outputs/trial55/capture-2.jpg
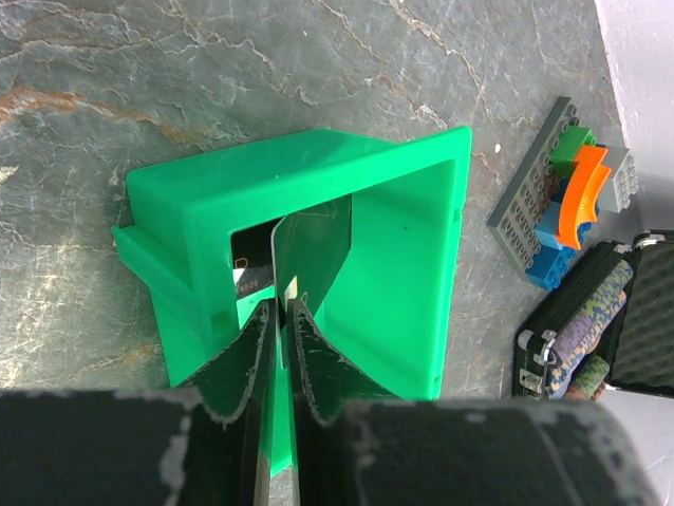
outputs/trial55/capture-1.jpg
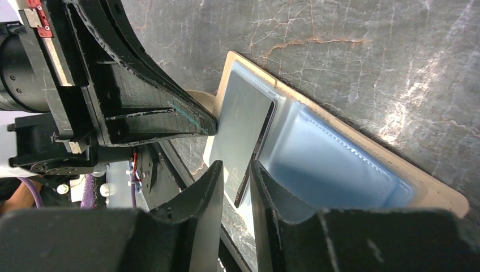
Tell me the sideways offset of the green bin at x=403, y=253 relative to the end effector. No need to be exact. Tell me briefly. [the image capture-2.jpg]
Roughly 2 inches to the right.
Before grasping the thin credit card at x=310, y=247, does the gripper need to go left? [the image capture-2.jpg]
no
